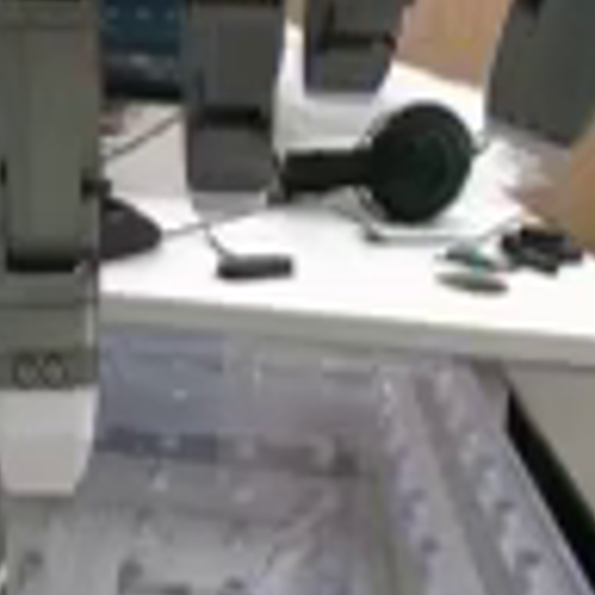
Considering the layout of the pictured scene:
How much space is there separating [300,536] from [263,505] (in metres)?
0.016

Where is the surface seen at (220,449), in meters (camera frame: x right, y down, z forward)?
(-0.025, 0.036, 0.265)

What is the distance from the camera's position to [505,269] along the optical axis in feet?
2.649

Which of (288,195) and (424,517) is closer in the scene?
(424,517)

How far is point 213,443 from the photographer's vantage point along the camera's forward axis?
0.876 feet

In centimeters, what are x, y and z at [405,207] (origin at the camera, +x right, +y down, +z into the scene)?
(11.3, -7.2, 93.7)

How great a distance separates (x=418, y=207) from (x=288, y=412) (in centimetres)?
66.1

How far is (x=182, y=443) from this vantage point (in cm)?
26.4

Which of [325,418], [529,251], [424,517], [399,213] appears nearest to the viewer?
[424,517]

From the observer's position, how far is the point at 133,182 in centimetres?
101.1

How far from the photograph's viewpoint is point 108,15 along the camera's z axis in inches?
37.70

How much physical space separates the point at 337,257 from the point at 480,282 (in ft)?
0.415

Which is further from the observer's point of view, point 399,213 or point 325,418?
point 399,213

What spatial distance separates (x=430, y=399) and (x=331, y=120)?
0.753m

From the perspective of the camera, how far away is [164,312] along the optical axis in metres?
0.641

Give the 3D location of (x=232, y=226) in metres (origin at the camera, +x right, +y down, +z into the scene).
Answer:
(-0.067, -0.054, 0.863)

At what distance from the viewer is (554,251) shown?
846mm

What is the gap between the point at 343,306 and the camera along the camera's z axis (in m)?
0.664

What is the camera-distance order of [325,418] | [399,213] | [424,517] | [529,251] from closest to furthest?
[424,517]
[325,418]
[529,251]
[399,213]

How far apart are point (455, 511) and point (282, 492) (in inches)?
1.92

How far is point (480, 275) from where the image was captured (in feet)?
2.561

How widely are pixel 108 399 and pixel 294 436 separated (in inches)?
2.53

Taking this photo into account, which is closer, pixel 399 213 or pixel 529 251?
pixel 529 251
